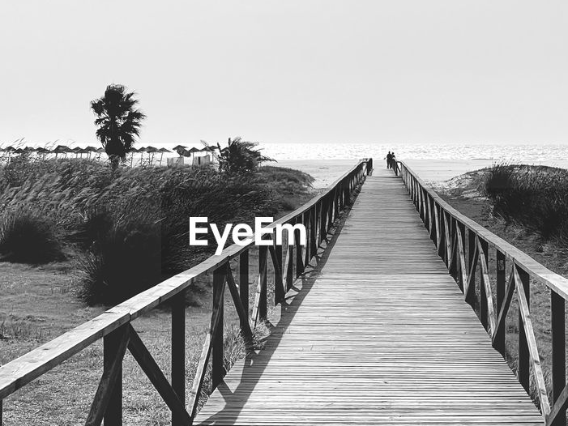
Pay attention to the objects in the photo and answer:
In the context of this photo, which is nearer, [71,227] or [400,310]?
[400,310]

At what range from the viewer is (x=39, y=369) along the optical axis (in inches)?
111

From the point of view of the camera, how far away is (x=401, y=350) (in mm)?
7298

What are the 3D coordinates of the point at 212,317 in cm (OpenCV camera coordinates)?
(-44, 65, 562)

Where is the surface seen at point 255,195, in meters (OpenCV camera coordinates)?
(-0.66, -0.41, 21.46)

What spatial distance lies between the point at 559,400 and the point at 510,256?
70.2 inches

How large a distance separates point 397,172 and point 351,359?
4722cm

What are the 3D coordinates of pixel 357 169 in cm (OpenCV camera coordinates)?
(299, -175, 3683)

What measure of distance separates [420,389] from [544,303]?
7.64 metres

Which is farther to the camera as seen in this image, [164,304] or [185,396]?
[164,304]

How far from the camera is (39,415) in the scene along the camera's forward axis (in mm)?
6878

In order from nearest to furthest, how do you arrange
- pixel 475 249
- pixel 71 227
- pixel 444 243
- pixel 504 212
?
pixel 475 249 → pixel 444 243 → pixel 71 227 → pixel 504 212

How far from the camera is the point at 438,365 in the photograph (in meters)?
6.72

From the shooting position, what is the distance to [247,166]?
33.1 m

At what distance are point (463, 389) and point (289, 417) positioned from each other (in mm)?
1310

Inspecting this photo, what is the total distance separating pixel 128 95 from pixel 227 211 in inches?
1551

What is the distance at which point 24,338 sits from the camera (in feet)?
31.8

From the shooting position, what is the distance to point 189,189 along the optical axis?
18846 mm

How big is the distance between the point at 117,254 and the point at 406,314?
4910 millimetres

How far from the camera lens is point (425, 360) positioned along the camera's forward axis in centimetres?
689

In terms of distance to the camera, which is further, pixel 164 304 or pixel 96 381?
pixel 164 304

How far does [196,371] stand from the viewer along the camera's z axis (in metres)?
5.26

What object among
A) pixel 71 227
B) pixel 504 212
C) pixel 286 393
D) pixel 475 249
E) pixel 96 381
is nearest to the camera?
pixel 286 393
